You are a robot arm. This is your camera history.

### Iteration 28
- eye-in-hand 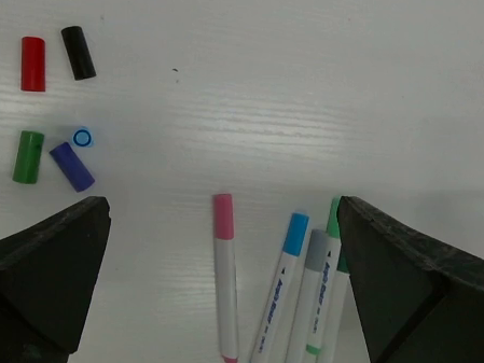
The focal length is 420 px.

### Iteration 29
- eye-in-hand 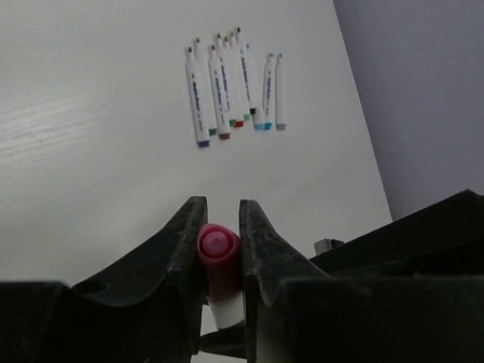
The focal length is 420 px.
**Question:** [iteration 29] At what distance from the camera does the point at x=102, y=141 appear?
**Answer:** 37.0cm

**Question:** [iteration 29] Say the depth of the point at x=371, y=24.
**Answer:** 76.5cm

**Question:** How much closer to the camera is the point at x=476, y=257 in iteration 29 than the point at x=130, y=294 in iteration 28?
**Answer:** 10.2cm

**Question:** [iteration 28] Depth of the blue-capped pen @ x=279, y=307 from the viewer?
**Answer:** 31.6cm

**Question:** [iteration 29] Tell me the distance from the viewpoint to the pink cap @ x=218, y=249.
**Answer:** 12.3cm

